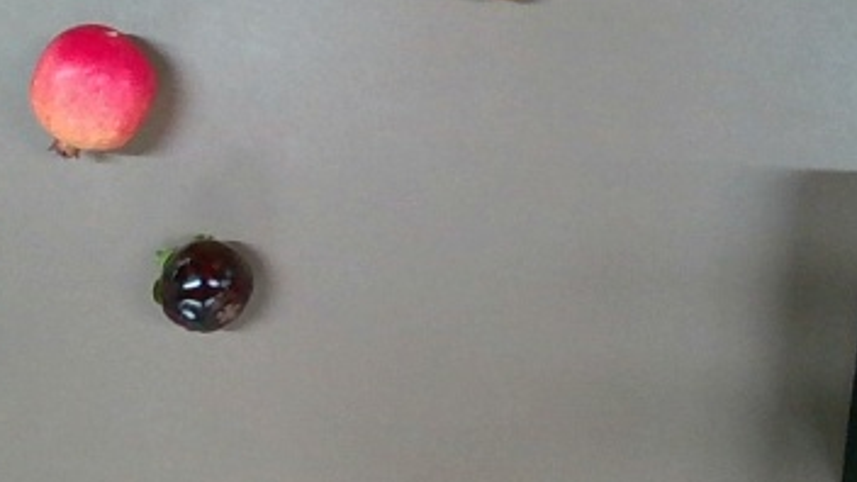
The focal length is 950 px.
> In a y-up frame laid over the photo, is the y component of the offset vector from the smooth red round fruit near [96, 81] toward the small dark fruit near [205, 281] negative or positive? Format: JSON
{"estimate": "negative"}
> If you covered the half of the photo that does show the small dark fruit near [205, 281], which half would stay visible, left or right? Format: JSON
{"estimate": "right"}
